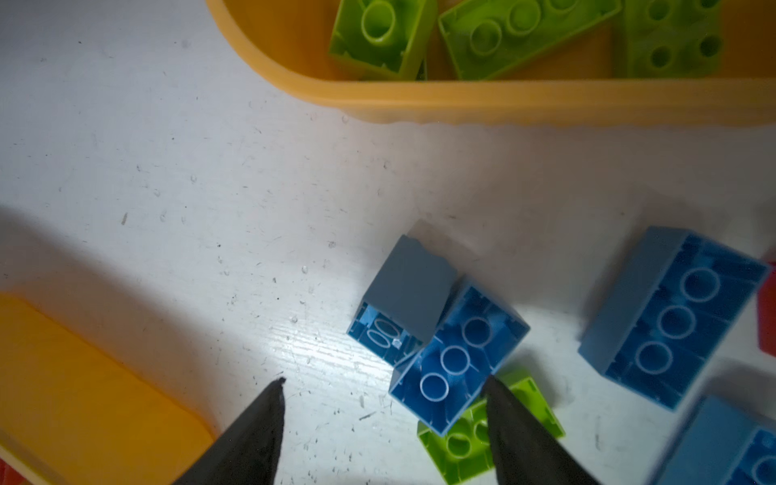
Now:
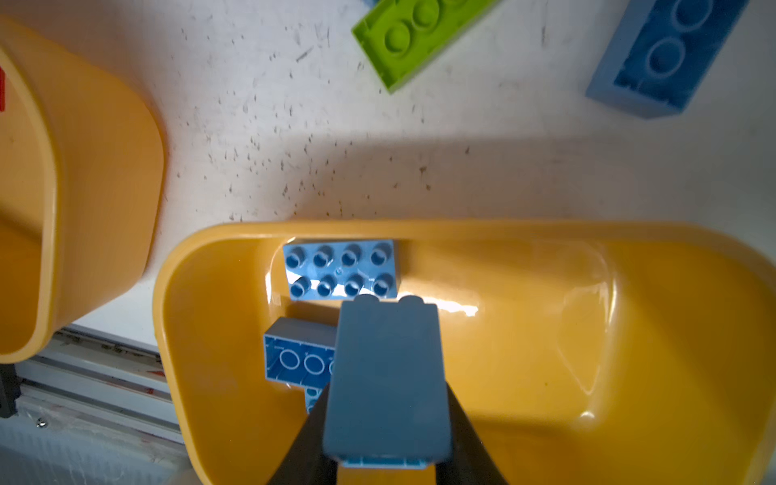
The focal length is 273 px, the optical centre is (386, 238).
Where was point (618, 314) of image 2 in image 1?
out of view
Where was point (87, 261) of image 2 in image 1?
out of view
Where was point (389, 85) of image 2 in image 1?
[451, 479]
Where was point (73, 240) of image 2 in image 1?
out of view
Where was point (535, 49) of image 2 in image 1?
[590, 450]
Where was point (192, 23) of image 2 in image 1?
[264, 374]
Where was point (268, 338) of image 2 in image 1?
out of view
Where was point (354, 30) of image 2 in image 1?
[422, 437]
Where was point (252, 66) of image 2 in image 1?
[317, 416]
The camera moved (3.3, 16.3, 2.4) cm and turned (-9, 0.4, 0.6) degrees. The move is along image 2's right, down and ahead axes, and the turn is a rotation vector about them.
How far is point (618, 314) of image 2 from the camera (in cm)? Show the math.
Match in image 1: out of view, so can't triangulate
Depth by eye ~ 15.2 cm
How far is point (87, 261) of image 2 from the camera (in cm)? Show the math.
Match in image 1: out of view, so can't triangulate
Depth by eye ~ 14.0 cm
